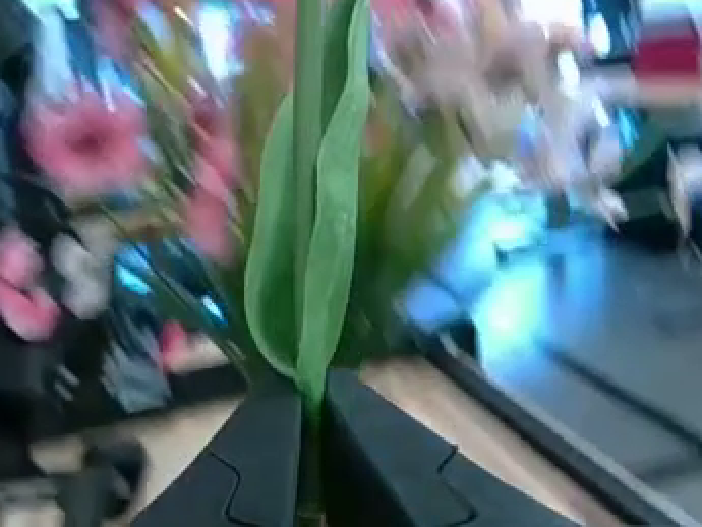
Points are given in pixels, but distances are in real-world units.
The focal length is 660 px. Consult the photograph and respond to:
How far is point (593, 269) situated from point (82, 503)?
3.33m

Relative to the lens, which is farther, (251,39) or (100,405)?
(100,405)

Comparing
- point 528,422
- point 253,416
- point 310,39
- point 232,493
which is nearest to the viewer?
point 232,493

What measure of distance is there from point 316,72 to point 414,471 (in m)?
0.07

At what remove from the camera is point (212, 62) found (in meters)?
0.22

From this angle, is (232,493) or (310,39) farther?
(310,39)

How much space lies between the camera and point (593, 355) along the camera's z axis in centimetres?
254.4

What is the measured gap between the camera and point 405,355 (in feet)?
2.49

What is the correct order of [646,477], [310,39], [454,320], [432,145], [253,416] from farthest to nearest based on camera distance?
[646,477]
[454,320]
[432,145]
[310,39]
[253,416]

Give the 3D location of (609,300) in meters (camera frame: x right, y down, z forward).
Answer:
(1.100, 0.162, 3.033)

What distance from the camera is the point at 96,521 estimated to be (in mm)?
367

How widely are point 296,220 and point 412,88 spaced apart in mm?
121

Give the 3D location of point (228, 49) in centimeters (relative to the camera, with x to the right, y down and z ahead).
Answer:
(-4.1, -7.1, 22.0)

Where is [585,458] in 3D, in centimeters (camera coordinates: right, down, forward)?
(17.7, 15.1, 53.2)

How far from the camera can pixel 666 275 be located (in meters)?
3.23

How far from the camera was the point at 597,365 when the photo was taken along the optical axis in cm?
247.2

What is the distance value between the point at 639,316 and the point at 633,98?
86.3cm

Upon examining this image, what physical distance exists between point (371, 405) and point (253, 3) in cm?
17.1

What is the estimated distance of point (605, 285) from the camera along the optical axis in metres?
3.19

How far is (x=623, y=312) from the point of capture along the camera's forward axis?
2876 millimetres

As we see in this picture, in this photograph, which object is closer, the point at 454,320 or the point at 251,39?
the point at 251,39

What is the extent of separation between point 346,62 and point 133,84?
0.13 m

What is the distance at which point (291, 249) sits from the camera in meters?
0.11
